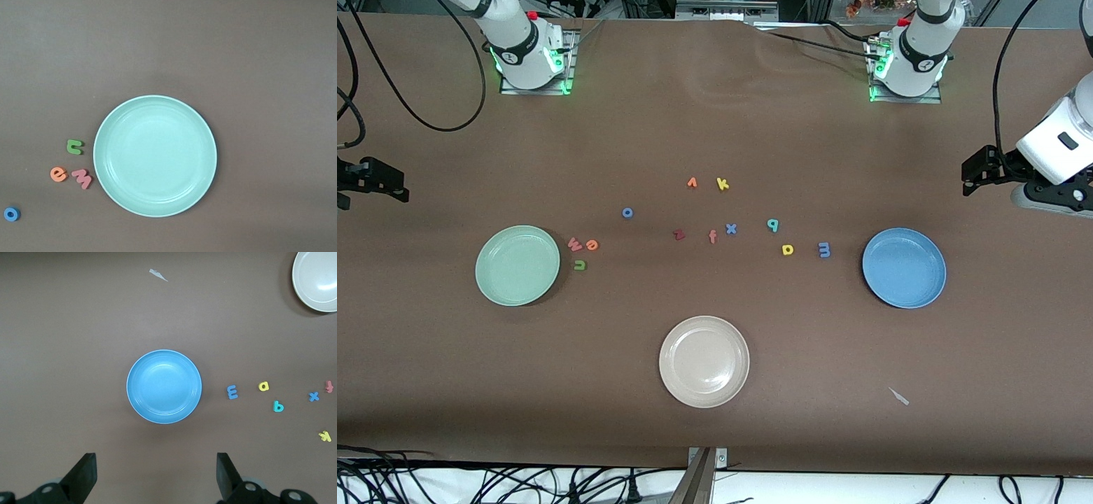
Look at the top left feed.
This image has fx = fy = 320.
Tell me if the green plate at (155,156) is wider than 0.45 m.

no

